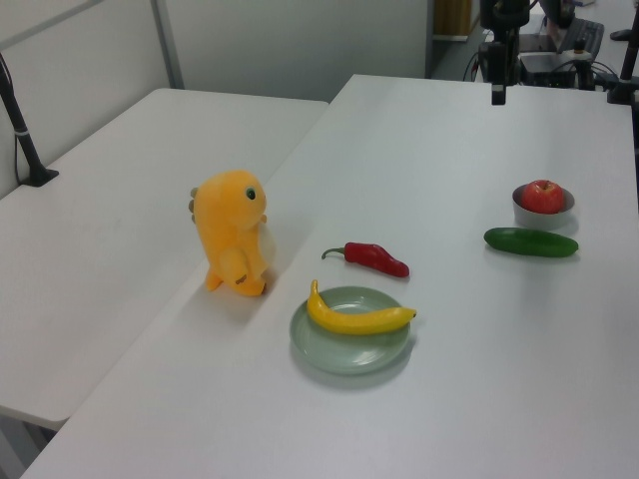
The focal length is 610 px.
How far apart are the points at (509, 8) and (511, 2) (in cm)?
0.9
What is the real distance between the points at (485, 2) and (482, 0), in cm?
0.8
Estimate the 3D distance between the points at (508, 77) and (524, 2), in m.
0.152
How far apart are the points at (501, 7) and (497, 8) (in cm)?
0.6
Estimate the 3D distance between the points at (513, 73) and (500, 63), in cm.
12.6
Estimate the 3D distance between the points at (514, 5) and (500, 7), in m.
0.020
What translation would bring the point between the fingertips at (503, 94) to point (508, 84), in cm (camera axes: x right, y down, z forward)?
1.8, -2.5, 3.1
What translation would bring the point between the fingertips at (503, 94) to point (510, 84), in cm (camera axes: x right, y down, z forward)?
2.1, -2.4, 2.9
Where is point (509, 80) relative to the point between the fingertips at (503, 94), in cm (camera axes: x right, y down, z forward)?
1.8, -3.0, 2.7
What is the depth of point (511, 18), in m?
0.922
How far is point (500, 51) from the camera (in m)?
0.919
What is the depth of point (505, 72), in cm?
95.1
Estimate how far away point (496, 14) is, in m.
0.924
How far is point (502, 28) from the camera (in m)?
0.930
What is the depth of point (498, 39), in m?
0.942
